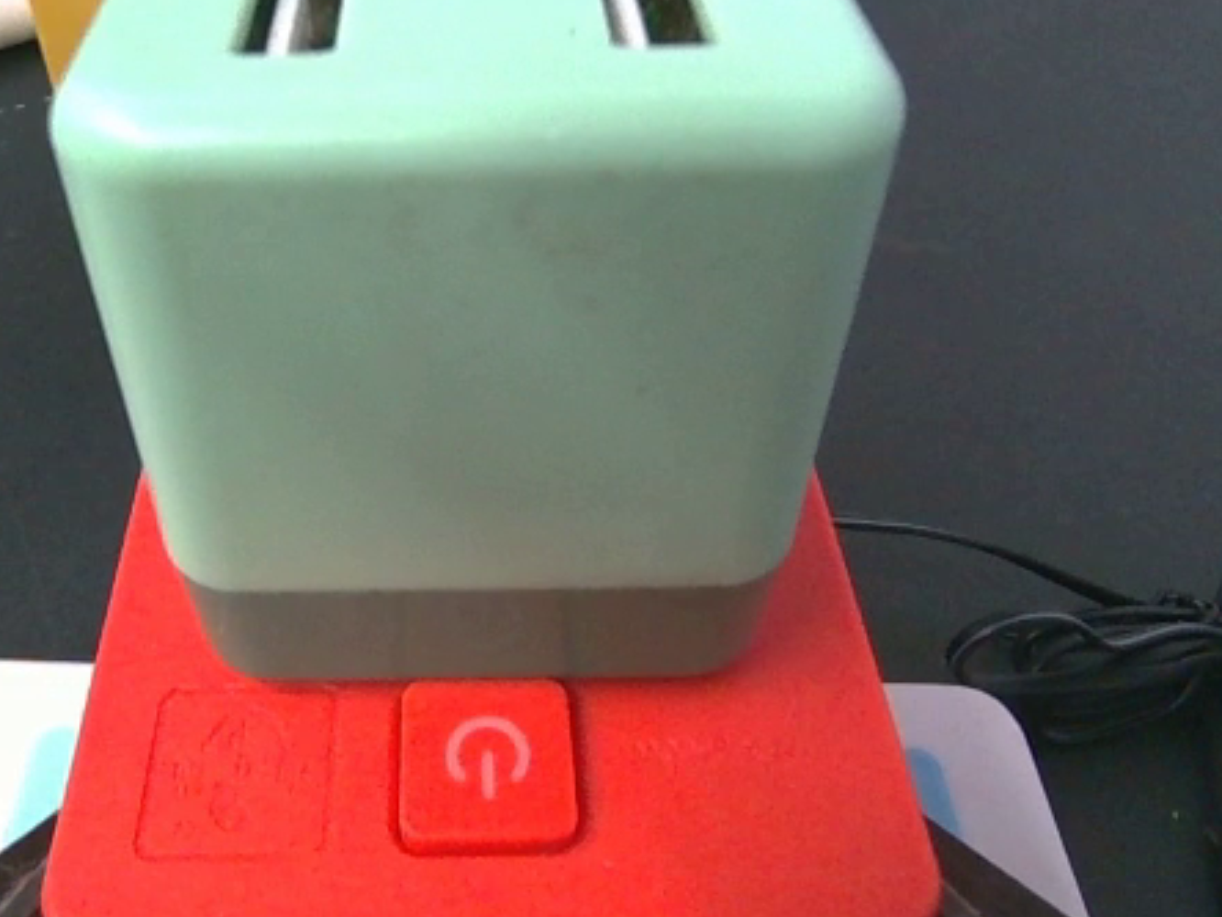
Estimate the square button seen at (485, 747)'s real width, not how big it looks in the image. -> 1.2 cm.
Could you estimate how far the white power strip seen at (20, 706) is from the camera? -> 14.5 cm.
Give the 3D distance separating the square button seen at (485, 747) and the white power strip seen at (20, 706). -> 9.4 cm.
